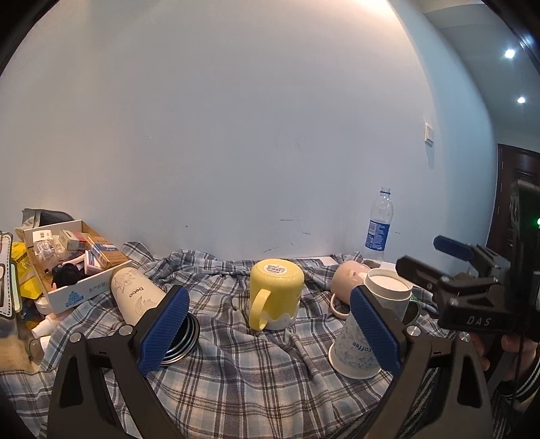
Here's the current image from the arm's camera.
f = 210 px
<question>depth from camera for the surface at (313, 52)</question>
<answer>432 mm</answer>
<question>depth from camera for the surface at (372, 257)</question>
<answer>530 mm</answer>
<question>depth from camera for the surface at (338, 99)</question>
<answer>501 mm</answer>
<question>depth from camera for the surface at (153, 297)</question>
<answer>211 mm</answer>
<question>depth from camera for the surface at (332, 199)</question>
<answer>583 mm</answer>
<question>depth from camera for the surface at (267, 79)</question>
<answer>425 mm</answer>
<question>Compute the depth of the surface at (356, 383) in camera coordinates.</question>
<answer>192 mm</answer>
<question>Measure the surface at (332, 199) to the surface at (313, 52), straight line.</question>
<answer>453 mm</answer>
